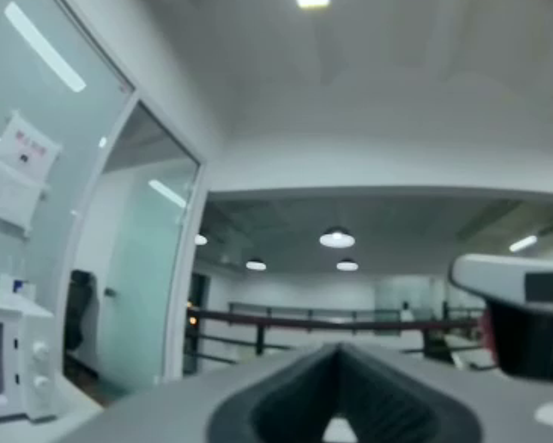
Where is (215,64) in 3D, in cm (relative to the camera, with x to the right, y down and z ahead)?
(-73.6, -169.8, 228.4)

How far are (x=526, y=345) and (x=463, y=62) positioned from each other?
3.252m

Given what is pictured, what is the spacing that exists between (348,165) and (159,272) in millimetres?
1901

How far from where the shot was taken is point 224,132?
8.520 ft

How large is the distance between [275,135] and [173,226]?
1.359 m

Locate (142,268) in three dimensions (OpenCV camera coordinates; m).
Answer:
(-1.096, 0.362, 1.792)

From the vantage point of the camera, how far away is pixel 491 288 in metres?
0.100

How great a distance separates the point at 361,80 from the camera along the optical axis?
94.32 inches

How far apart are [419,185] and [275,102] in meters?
1.921

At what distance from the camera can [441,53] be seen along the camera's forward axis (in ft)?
5.883

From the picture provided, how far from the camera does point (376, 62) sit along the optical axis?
2.164 m

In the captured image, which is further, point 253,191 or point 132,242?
point 253,191

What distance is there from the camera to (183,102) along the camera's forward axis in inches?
77.28

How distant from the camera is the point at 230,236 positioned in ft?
18.368

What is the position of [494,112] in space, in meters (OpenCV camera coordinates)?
(2.403, -1.334, 1.715)

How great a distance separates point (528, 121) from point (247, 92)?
11.716 ft

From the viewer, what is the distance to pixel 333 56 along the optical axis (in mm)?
2226

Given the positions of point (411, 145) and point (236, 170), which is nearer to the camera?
point (411, 145)

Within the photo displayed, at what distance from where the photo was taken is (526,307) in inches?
2.99

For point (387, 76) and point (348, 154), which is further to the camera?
point (387, 76)

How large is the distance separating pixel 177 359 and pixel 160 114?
6.577 feet
